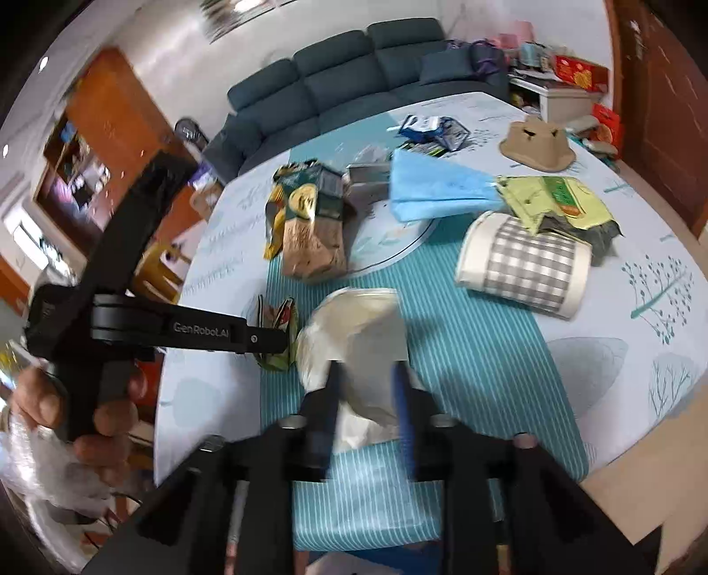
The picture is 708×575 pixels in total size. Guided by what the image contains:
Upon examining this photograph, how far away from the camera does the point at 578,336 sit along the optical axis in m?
0.170

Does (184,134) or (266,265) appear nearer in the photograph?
(266,265)

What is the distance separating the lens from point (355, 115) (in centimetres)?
153.0

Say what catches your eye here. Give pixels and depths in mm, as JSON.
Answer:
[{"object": "pouch", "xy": [553, 199], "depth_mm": 185}]

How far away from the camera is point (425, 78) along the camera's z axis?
4.897 ft

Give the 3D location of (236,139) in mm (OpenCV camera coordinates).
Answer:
(-979, -1240, 1622)

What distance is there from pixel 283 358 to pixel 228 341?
0.065 m

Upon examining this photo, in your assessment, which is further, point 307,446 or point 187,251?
point 187,251

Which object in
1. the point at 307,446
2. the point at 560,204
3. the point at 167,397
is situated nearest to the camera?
the point at 307,446

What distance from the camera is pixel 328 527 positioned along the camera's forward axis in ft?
0.512

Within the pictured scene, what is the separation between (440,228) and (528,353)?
0.528ft

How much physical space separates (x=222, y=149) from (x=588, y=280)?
2130mm

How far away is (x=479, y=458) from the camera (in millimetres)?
60

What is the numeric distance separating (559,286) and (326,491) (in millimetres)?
231

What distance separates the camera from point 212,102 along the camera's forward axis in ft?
5.756

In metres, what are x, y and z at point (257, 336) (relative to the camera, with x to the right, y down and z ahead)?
(-0.086, 0.027, 0.205)

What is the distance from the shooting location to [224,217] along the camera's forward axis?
1.664 feet

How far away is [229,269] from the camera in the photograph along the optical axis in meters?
0.380
